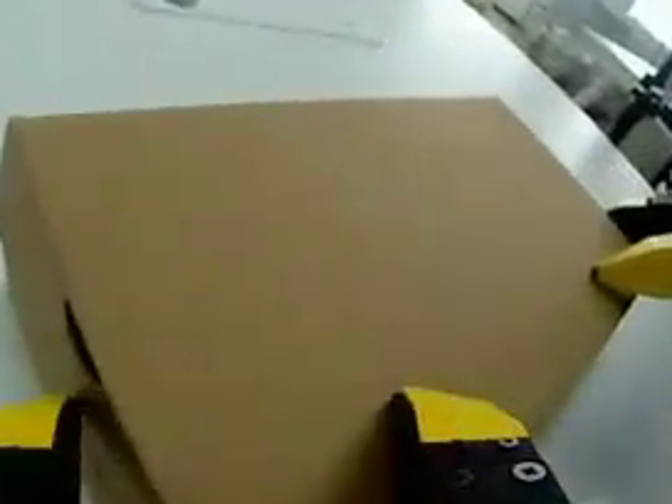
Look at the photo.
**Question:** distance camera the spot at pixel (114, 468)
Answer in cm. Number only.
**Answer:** 10.2

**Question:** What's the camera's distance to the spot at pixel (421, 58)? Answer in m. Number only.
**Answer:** 0.590

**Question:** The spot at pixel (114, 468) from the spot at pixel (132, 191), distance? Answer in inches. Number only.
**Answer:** 2.8

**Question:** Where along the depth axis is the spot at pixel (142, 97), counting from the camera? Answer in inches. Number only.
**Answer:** 12.1

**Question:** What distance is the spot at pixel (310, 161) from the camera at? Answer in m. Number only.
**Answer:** 0.171

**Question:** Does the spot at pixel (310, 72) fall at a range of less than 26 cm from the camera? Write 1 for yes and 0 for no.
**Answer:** 0

